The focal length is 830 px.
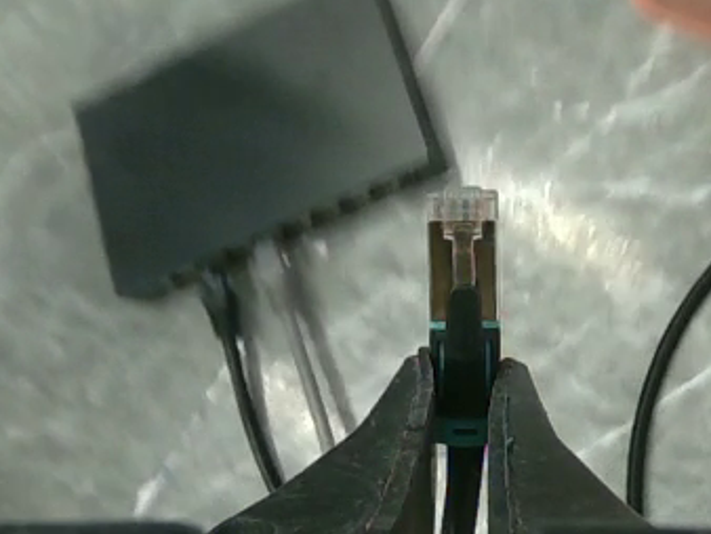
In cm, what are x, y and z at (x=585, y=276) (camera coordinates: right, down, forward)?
(9.3, 0.4, 32.6)

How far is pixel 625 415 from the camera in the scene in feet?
1.020

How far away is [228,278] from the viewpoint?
0.391 m

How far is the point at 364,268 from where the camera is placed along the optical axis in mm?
369

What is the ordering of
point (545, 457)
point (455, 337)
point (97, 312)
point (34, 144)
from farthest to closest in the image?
point (34, 144)
point (97, 312)
point (455, 337)
point (545, 457)

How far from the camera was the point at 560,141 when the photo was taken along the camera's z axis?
34.0 cm

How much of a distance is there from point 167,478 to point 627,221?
237 millimetres

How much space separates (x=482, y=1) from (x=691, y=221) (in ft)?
0.450

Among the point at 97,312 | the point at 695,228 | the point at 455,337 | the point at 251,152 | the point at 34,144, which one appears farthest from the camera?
the point at 34,144

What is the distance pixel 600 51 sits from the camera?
0.339 meters

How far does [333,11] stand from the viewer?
0.368 m

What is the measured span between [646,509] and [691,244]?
10.5 centimetres

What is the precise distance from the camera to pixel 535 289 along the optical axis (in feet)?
1.098

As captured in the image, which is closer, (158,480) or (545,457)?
(545,457)

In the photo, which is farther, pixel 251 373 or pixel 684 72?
pixel 251 373

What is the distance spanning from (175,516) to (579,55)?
27.1 centimetres

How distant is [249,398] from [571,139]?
0.181m

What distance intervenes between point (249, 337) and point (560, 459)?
0.994 feet

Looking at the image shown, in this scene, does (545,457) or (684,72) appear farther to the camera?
(684,72)

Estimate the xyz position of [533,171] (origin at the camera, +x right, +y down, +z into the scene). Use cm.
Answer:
(7.5, -4.0, 34.3)

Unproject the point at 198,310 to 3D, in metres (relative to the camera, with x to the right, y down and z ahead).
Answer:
(-0.071, 0.020, 0.402)

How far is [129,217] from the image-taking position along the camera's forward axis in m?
0.397

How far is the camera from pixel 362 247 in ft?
1.219
